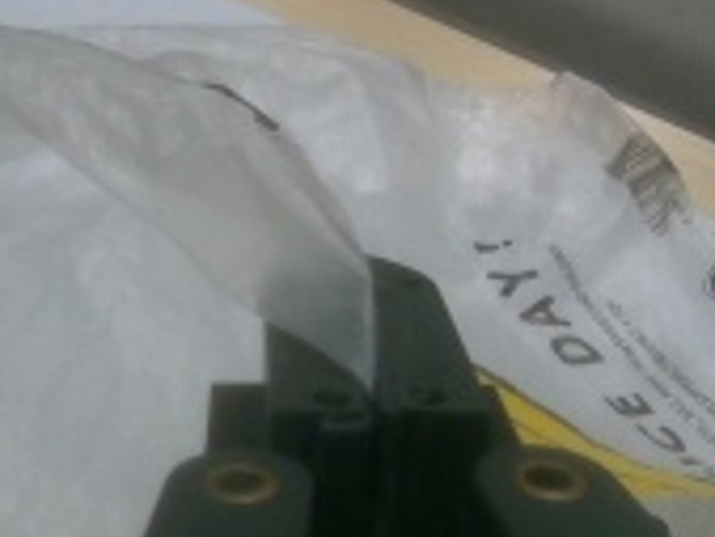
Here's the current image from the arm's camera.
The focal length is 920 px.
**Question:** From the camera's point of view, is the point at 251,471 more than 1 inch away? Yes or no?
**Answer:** yes

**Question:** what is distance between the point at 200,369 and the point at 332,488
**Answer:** approx. 8.2 inches

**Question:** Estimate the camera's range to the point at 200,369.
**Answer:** approx. 11.1 inches

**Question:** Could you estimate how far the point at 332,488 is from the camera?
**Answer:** approx. 3.1 inches

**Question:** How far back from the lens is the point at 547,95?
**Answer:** approx. 14.2 inches

